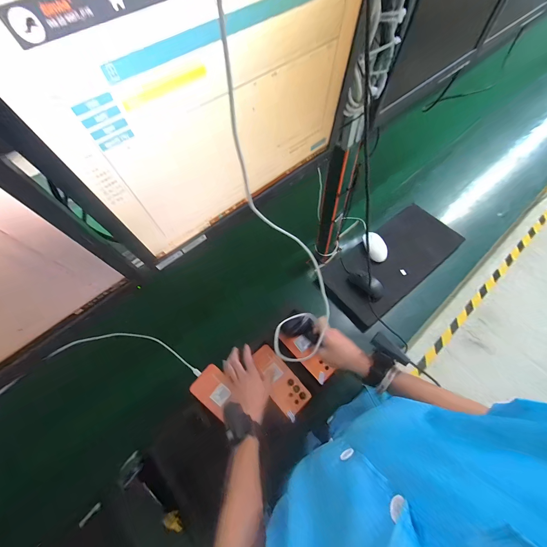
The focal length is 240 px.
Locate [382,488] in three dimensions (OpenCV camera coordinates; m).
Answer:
(0.109, 0.216, 0.245)

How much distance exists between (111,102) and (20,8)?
0.056 meters

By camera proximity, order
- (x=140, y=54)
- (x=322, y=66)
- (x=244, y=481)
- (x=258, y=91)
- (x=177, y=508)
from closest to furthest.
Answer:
1. (x=140, y=54)
2. (x=258, y=91)
3. (x=322, y=66)
4. (x=244, y=481)
5. (x=177, y=508)

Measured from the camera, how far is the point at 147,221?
288mm

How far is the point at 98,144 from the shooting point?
199 mm

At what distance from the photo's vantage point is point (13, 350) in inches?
11.45

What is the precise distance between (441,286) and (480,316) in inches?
38.67

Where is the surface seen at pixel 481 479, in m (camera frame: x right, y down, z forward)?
(0.194, 0.192, 0.228)

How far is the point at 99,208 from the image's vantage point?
0.235m

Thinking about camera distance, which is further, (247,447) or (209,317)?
(209,317)

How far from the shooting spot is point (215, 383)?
589 mm

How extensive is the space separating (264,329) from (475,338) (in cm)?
138.4

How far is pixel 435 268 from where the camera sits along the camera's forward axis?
78.1 cm

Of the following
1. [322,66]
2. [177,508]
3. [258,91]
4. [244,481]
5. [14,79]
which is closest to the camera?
[14,79]

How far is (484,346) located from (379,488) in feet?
5.063

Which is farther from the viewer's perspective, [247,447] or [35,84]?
[247,447]

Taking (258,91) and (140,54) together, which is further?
(258,91)

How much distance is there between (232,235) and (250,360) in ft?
0.991

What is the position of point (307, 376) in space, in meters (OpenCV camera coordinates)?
(0.083, 0.256, 0.608)

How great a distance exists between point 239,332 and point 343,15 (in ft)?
1.924

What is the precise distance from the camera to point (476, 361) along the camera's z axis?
1.337 m

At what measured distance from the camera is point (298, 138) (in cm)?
35.8

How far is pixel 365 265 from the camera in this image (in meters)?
0.781
